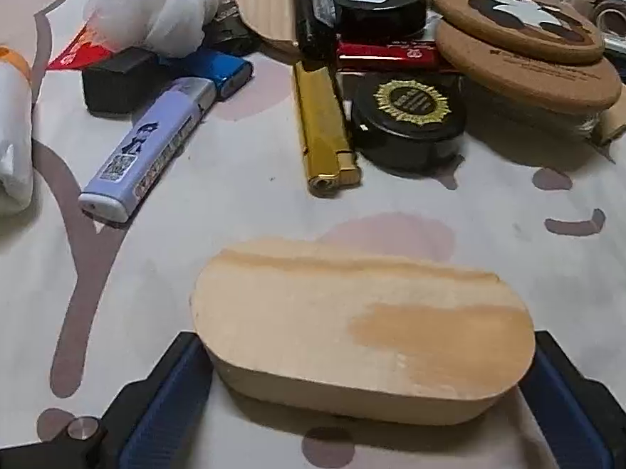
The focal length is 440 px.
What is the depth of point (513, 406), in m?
0.115
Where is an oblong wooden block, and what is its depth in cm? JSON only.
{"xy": [322, 327], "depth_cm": 9.7}
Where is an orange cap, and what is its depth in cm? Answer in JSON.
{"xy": [6, 54], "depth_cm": 14.2}
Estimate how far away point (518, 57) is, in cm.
17.7
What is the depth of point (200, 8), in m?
0.175
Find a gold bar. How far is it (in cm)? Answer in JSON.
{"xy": [326, 154], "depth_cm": 16.1}
